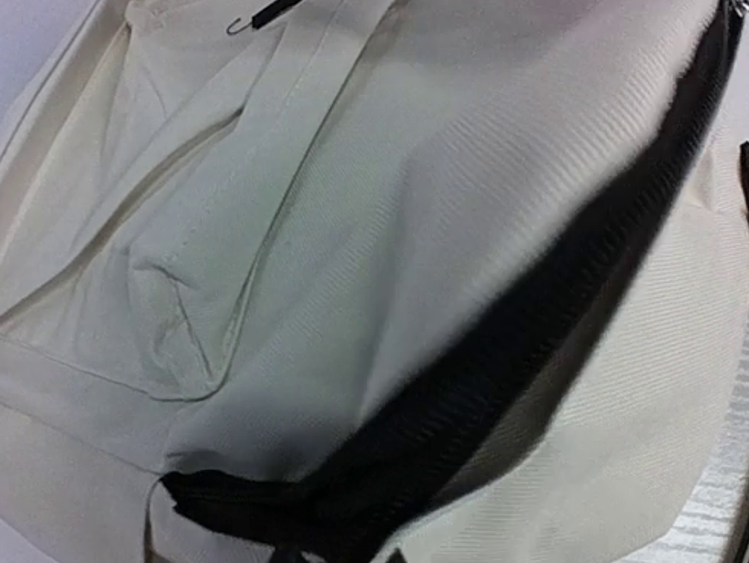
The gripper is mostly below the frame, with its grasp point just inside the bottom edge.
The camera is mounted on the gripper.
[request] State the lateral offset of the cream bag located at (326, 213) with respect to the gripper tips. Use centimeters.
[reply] 0.6 cm to the left, roughly.
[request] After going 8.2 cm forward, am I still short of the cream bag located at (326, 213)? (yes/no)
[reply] yes
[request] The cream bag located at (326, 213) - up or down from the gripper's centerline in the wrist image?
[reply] Camera frame says up.
